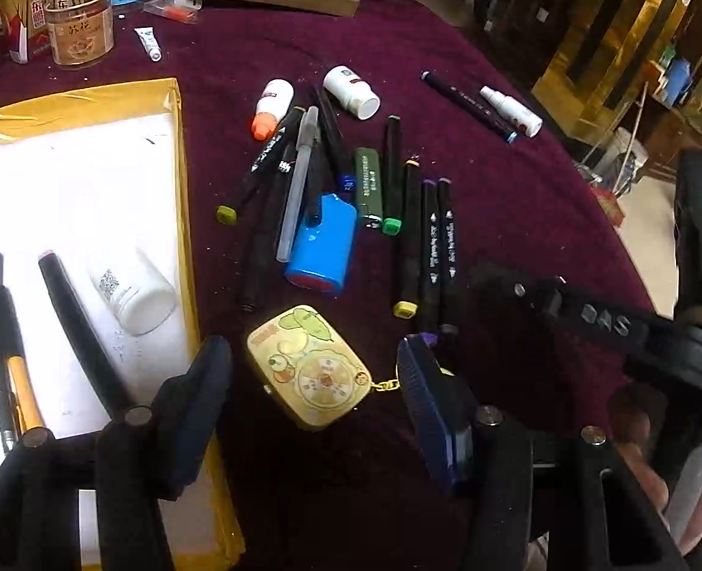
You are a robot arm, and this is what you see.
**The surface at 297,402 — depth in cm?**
17

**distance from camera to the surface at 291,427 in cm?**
18

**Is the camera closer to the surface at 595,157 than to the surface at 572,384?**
No

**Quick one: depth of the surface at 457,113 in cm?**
41

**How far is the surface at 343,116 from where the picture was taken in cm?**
34

